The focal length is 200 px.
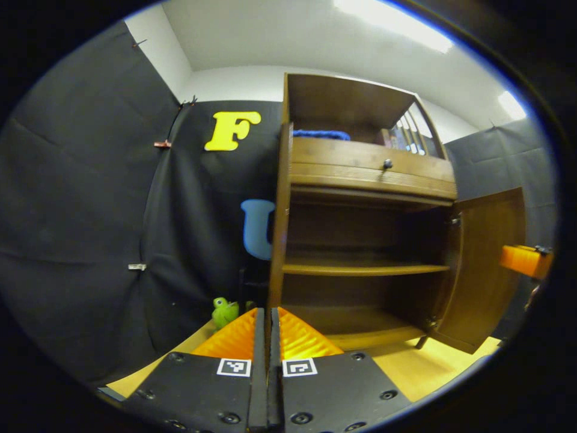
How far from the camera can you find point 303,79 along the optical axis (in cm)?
64.8

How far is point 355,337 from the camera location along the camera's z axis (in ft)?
1.721

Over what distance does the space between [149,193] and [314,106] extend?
0.982 metres

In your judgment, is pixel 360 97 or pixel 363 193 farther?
pixel 360 97

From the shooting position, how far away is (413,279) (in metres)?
0.645

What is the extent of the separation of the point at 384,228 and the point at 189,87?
1917mm

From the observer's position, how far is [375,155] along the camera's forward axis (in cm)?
49.2

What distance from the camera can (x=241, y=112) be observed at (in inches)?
41.87

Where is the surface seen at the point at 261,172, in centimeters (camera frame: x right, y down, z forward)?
(-13.9, -25.9, 97.1)

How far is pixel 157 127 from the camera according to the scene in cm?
77.9

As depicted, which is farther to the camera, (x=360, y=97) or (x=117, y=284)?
(x=360, y=97)

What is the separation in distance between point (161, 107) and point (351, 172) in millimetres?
1119

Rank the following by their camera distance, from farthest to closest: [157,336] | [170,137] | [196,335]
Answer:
[170,137], [157,336], [196,335]

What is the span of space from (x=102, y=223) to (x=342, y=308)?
3.689 ft

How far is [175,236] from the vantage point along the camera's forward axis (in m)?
0.841

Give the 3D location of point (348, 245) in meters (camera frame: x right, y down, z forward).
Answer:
(0.268, 0.144, 0.809)

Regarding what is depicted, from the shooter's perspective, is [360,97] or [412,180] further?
[360,97]

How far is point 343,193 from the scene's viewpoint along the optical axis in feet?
1.584

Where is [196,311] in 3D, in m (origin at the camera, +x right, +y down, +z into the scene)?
(-0.459, 0.566, 0.800)

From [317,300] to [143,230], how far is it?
0.914 metres

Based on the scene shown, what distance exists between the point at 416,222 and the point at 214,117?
1.294 metres

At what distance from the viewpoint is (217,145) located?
973 mm

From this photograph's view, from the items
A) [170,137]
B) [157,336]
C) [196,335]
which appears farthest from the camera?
[170,137]
